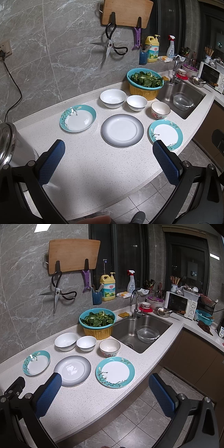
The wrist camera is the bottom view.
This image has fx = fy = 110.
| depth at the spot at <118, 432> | 78.9 centimeters |
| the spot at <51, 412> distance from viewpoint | 29.3 centimeters |
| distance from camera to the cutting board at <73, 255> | 47.9 centimeters |
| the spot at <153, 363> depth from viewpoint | 53.1 centimeters |
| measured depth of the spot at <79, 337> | 73.1 centimeters |
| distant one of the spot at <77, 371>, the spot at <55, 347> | the spot at <55, 347> |
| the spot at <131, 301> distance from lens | 108.5 centimeters |
